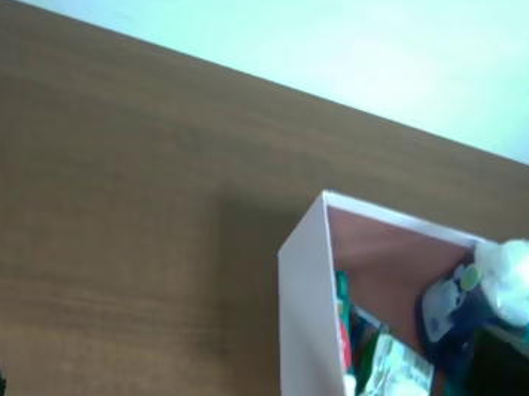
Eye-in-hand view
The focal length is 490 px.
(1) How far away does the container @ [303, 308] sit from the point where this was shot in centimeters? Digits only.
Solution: 37.4
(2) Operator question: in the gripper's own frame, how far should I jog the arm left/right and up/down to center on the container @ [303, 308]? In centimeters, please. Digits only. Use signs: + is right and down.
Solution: (+5.1, +18.0)
